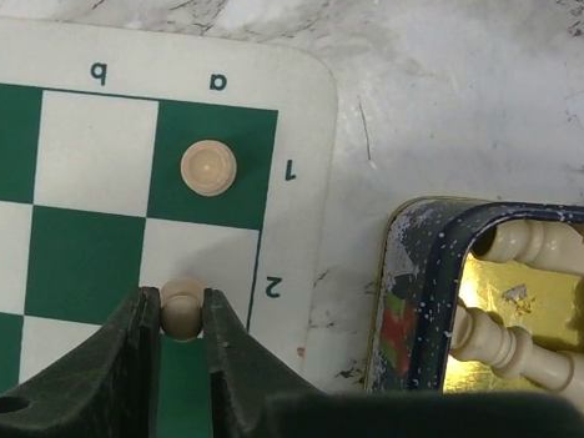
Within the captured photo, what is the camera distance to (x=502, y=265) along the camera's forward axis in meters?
0.177

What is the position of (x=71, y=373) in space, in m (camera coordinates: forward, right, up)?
(0.082, -0.035, -0.025)

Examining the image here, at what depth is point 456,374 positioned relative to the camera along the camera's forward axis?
0.590ft

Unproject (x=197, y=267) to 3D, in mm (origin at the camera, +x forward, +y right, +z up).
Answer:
(171, -30, -16)

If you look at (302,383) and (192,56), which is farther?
(192,56)

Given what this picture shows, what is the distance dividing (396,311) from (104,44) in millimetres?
118

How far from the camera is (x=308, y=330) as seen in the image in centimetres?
17.8

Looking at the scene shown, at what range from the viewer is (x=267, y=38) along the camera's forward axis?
169 millimetres

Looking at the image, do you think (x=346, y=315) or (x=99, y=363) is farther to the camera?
(x=346, y=315)

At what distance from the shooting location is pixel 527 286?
17.9 cm

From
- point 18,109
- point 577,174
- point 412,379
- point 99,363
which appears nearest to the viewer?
point 99,363

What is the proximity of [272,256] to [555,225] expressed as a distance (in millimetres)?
79

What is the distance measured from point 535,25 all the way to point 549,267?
0.073m

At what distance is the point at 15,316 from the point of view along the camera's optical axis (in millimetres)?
166

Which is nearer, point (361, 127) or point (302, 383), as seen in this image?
point (302, 383)

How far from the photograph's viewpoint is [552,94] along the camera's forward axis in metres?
0.180

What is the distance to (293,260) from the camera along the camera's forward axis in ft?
0.571

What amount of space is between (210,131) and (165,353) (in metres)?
0.073

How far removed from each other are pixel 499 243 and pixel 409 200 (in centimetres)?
3.0

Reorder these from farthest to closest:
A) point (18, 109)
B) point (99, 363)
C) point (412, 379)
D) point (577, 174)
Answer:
point (577, 174)
point (18, 109)
point (412, 379)
point (99, 363)

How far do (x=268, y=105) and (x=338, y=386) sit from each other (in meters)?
0.093

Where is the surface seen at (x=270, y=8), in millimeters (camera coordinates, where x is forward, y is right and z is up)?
(168, -7, 64)

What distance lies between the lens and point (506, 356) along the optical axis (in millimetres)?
164
